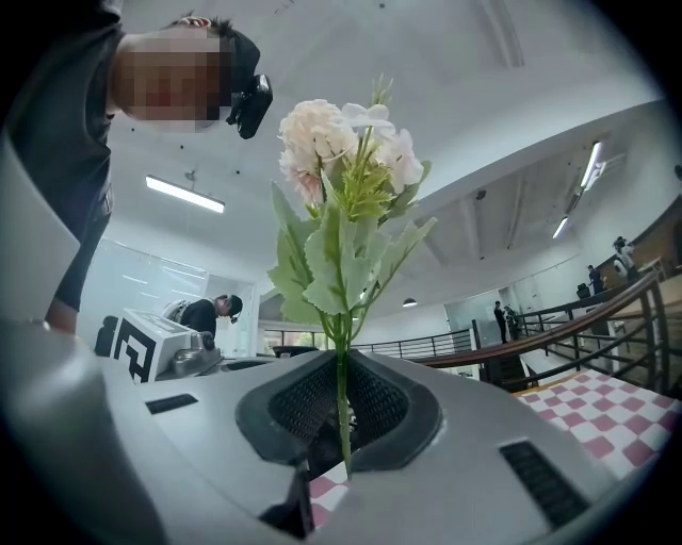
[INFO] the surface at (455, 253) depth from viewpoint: 15.0 ft.
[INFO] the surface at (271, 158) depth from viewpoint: 7.2 ft.
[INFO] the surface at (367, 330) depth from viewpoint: 22.3 ft.
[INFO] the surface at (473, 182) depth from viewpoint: 3.3 ft.
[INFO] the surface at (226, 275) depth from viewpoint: 9.7 ft.
